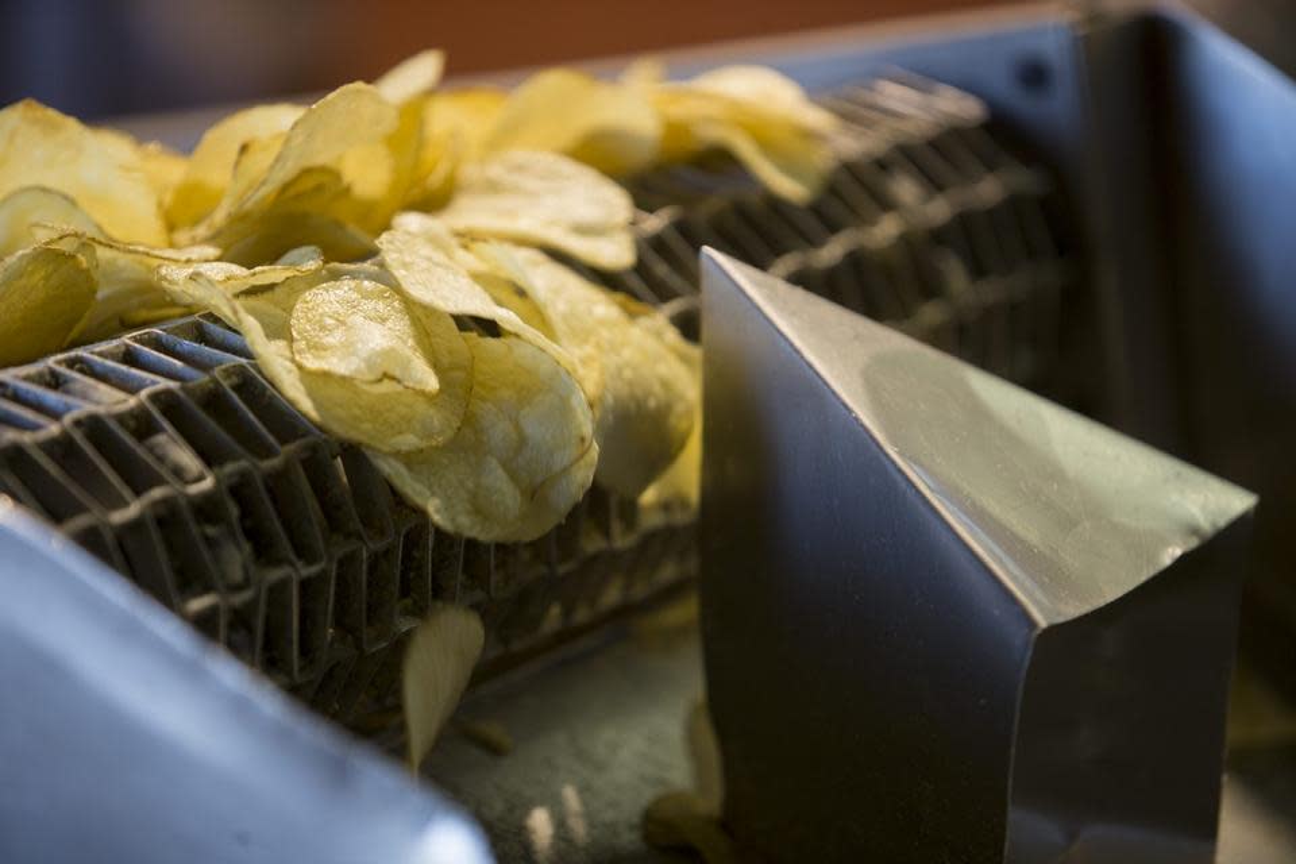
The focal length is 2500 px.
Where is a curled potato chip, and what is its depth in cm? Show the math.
Pixel: (346, 373)
Endpoints: (162, 267), (465, 411)
Span in pixels = sqrt((465 - 162)^2 + (411 - 267)^2) = 335 px
Physical span ≈ 6.0 cm
Depth = focal length * physical span / span in pixels = 2500 * 6.0 / 335 = 44.8 cm
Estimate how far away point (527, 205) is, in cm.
53.8
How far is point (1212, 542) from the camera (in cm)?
48.0
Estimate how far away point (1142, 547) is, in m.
0.462
